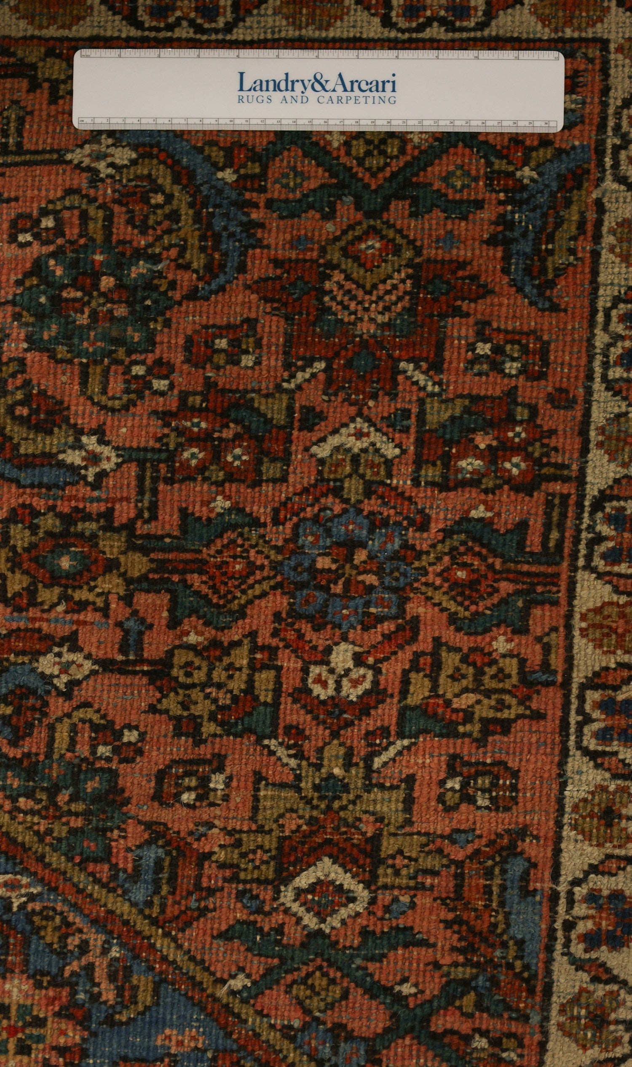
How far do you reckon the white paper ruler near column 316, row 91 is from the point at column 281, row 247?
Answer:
0.101 meters
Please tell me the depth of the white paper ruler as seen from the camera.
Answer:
0.574 meters
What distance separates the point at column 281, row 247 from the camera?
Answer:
0.579 meters
